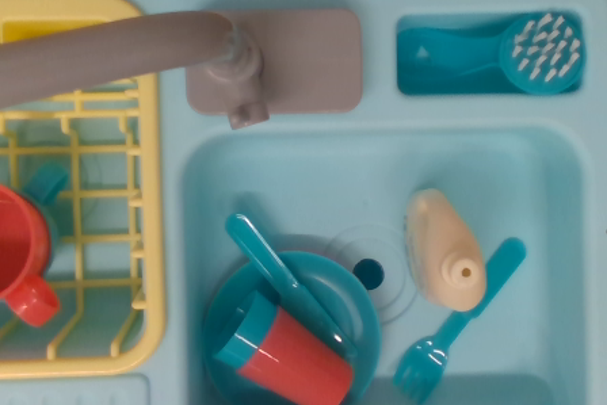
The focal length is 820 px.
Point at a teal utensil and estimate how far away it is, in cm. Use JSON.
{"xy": [298, 302], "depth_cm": 45.2}
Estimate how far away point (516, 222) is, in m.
0.47
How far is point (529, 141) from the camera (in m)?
0.46
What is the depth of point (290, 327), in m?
0.43
